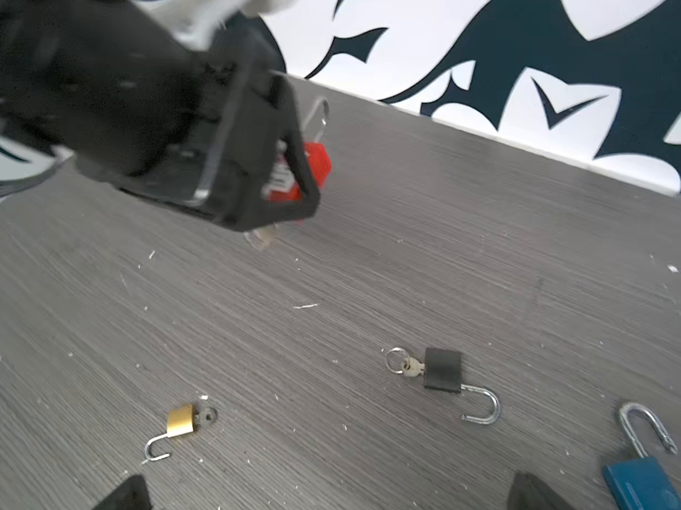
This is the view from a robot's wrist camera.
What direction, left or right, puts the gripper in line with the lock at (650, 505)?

right

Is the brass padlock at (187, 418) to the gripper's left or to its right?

left

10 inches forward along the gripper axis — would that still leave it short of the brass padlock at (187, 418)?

no

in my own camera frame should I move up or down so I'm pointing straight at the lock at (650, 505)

down

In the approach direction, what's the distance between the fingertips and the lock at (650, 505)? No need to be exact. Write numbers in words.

four inches

